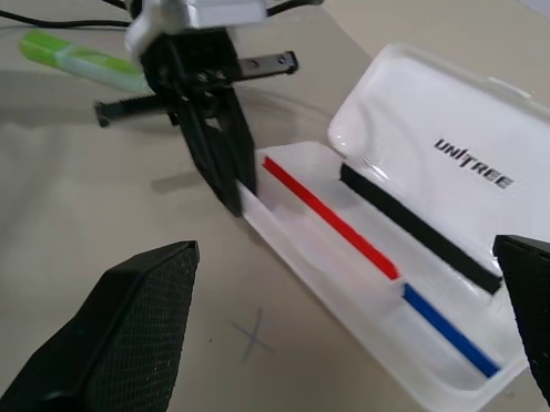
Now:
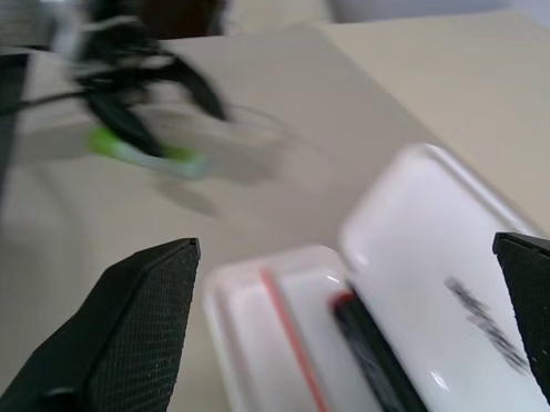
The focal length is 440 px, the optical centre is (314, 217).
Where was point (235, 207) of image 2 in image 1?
hidden
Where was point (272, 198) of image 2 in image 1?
hidden
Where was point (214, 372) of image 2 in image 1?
hidden
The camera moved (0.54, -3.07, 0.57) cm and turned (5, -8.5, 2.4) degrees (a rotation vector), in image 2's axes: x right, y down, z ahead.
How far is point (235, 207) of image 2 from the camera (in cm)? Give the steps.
Same point in image 1: hidden, so can't triangulate
Depth by eye ≈ 33.0 cm
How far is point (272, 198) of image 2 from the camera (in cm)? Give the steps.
Same point in image 1: hidden, so can't triangulate
Depth by eye ≈ 34.1 cm
